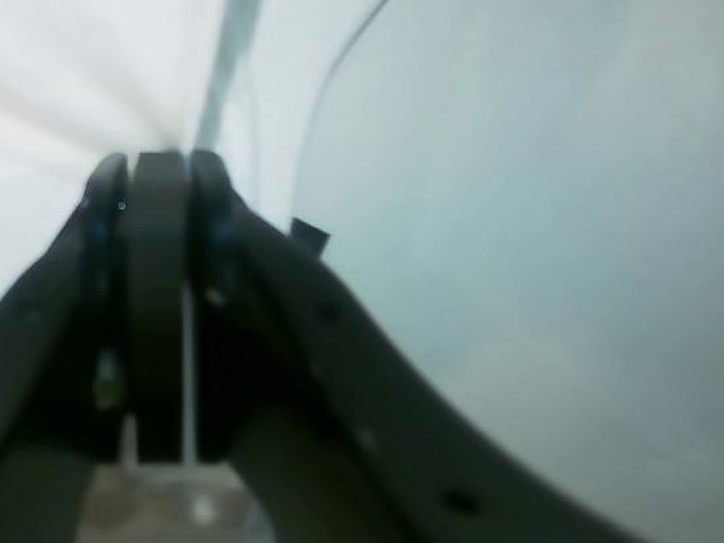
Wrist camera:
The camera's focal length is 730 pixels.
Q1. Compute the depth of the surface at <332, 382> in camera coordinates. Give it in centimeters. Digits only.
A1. 7.4

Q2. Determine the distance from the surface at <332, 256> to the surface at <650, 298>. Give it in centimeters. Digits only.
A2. 7.3

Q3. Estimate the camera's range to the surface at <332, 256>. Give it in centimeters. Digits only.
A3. 16.8

